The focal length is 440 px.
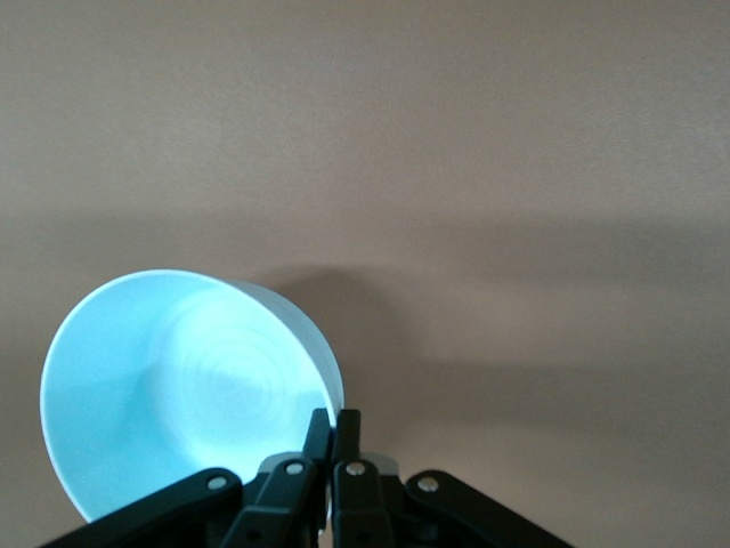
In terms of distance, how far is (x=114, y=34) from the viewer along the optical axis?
218mm

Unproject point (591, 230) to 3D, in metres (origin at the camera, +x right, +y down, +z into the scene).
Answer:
(0.106, -0.022, 0.208)

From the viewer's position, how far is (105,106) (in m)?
0.225

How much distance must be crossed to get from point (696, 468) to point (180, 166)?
1.002 feet

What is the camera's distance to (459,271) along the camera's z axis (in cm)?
21.9

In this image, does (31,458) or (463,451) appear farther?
(31,458)

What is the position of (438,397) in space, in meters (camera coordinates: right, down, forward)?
(0.037, 0.064, 0.232)

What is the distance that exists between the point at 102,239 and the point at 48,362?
0.319ft

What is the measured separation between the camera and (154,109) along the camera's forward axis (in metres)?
0.222

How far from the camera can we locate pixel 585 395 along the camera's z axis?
223mm

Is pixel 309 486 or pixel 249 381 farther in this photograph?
pixel 249 381

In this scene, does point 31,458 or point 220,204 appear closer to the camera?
point 220,204

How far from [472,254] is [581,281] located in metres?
0.054

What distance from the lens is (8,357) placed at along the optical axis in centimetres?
26.0

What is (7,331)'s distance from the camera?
0.844ft

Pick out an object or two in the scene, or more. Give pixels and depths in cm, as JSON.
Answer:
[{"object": "bowl", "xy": [171, 388], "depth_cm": 20.1}]

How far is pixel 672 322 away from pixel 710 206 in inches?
2.22

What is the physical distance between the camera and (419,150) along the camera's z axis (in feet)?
0.692
